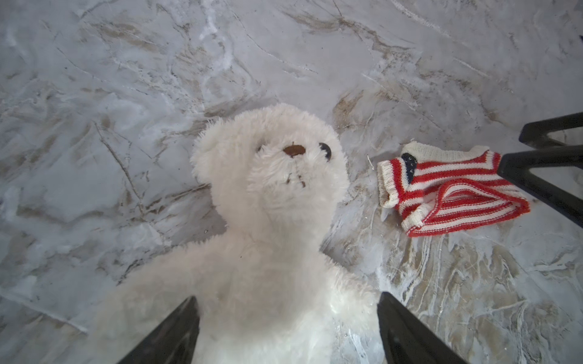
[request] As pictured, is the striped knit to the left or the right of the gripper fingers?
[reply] right
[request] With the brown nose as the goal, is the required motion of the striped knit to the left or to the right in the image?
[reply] left
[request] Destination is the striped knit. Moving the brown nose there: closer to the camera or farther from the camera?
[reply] farther
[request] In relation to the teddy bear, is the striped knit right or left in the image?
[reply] right
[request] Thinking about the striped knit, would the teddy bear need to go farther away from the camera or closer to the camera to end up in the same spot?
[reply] farther
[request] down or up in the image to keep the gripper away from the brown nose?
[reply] down
